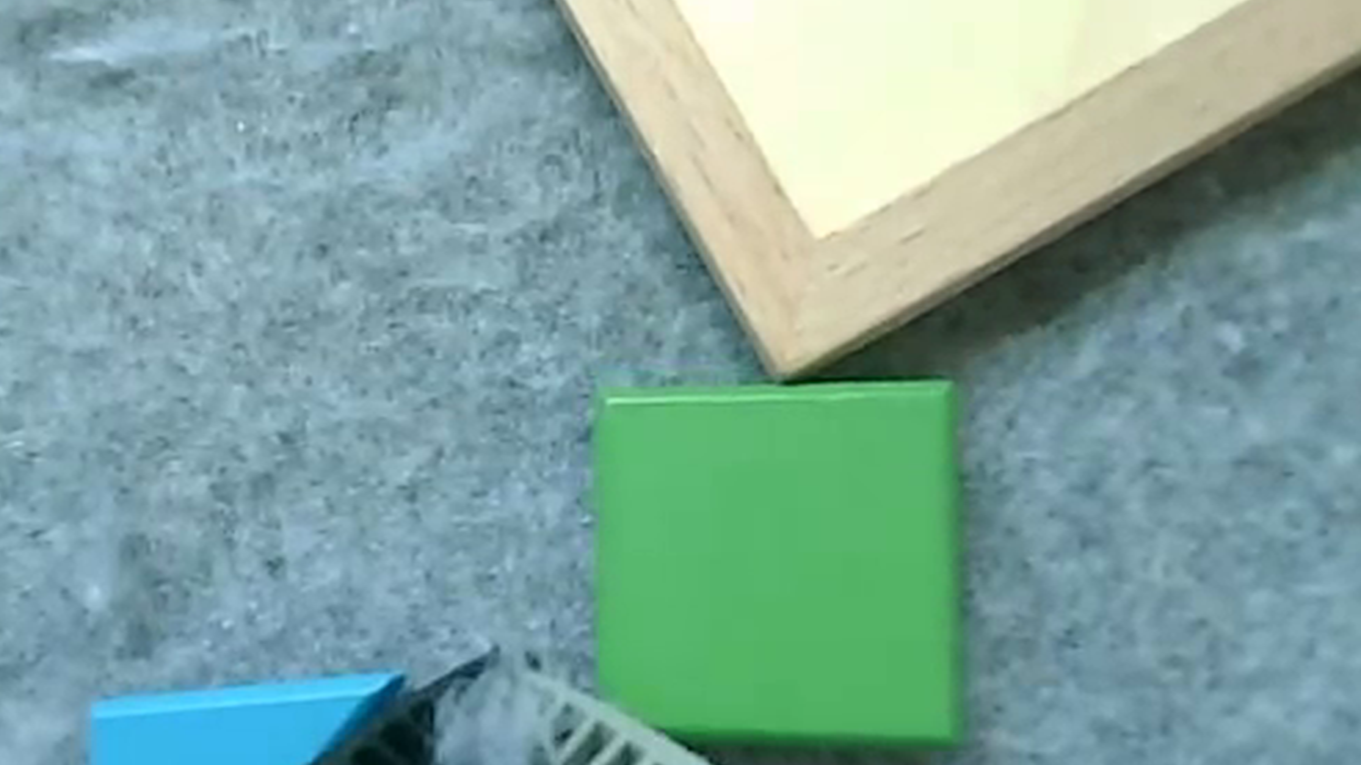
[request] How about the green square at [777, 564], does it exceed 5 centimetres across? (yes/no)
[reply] No
